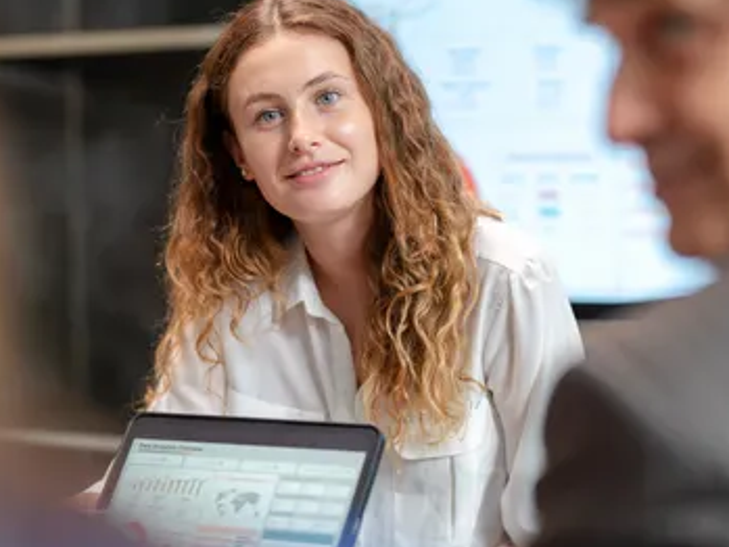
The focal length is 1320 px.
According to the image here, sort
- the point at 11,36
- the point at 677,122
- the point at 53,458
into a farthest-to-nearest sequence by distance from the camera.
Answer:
the point at 11,36, the point at 677,122, the point at 53,458

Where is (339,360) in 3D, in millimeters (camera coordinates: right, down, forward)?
(-30, 104, 1584)

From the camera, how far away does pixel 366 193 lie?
161cm

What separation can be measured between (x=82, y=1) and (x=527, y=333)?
1538 mm

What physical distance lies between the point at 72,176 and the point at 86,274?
0.21 m

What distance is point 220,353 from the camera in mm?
1616

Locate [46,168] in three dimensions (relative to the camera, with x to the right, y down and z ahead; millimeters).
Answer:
(-672, -223, 2790)

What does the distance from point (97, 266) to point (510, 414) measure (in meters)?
1.47

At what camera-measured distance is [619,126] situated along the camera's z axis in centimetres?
59

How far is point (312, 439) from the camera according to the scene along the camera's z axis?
114cm

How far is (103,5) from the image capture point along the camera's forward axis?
2696mm

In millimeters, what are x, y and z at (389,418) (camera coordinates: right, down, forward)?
(29, 166, 1510)

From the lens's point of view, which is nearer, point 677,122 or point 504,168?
point 677,122

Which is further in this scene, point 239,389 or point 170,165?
point 170,165

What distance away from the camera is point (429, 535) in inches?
58.5

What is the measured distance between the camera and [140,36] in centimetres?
240

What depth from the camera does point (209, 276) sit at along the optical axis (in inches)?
65.0

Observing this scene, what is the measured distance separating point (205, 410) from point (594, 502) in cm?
114

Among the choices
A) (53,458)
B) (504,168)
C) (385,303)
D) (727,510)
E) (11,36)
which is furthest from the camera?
(11,36)

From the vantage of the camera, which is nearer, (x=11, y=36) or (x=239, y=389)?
(x=239, y=389)

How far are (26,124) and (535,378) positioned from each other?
5.18ft

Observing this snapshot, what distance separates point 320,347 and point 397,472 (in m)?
0.19

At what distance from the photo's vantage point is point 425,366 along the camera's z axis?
1.49 metres
